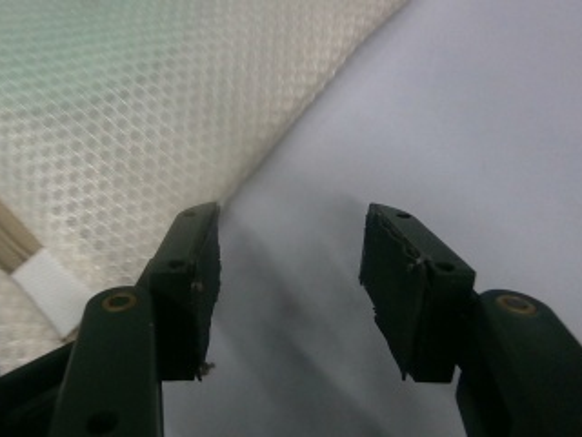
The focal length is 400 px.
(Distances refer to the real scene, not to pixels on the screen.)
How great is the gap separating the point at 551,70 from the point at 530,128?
0.103ft

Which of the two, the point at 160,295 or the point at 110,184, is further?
the point at 110,184

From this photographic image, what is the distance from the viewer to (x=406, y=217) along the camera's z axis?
3.72 inches

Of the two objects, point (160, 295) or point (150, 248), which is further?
point (150, 248)

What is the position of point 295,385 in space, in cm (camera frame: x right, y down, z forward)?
(0.1, 4.6, 11.0)

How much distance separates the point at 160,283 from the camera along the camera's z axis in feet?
0.233

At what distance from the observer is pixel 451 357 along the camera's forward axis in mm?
78

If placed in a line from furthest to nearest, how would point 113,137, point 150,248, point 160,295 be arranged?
point 113,137 > point 150,248 > point 160,295

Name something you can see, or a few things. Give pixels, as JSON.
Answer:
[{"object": "mesh bag", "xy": [77, 117]}]

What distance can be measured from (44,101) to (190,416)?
109mm

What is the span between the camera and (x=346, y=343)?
0.381 ft

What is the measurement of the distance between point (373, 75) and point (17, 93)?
0.126 m

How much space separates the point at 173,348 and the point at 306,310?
5.1cm

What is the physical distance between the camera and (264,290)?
11.8 cm

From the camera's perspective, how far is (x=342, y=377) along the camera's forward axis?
0.370 ft

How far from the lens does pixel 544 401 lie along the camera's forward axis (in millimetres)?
53

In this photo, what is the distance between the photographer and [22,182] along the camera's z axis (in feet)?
0.374

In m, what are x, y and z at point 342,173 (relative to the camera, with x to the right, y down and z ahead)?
(0.017, -0.015, 0.135)
